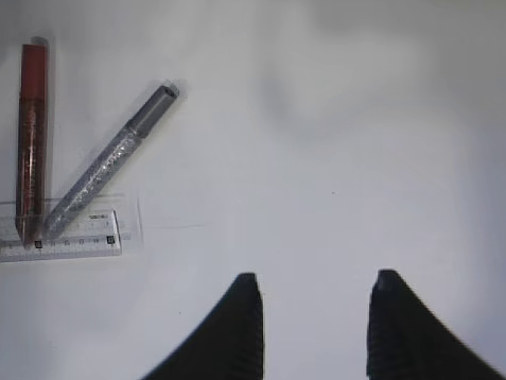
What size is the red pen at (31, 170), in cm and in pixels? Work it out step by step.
Actual size ≈ 12.4 cm
Edges: (29, 241), (35, 43)
Apparent size = √((35 − 29)² + (241 − 43)²) = 198 px
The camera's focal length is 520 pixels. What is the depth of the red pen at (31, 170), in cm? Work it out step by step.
Distance from the camera = focal length × actual size / apparent size = 520 × 12.4 / 198 = 32.6 cm
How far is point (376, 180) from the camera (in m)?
0.305
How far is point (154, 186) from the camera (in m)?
0.329
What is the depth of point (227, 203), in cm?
32.3
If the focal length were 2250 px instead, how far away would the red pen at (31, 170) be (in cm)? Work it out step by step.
Distance from the camera = focal length × actual size / apparent size = 2250 × 12.4 / 198 = 140.9 cm
